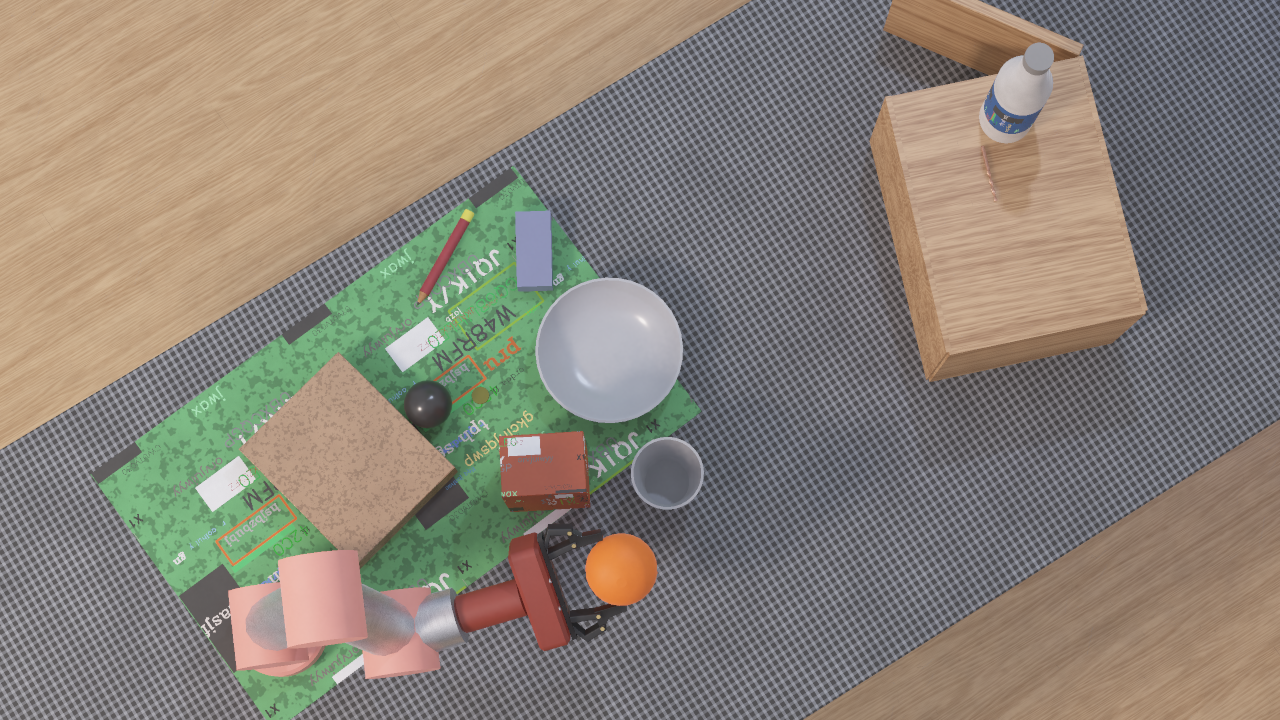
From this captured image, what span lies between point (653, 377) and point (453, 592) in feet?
1.272

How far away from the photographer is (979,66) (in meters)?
2.779

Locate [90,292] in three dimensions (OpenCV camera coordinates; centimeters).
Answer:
(-87.2, -10.7, 365.1)

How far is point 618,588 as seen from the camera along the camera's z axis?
8.033 ft

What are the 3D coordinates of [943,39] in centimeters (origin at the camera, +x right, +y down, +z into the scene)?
(36.2, -38.2, 274.4)

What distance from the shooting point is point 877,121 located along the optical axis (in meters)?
2.690

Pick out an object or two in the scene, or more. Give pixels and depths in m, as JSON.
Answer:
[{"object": "coin", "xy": [480, 395], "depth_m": 2.732}]

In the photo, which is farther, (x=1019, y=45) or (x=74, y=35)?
(x=74, y=35)

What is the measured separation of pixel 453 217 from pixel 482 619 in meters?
0.540

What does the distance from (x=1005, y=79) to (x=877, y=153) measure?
326mm

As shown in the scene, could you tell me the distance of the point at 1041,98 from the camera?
244.0cm

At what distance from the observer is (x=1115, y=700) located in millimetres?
3534

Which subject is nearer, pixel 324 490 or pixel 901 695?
pixel 324 490

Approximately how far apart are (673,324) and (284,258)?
1.132m

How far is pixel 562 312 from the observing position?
2726 millimetres

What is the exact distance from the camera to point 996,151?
8.480ft

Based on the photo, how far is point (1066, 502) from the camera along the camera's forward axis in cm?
271.0

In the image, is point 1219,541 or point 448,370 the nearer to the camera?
point 448,370
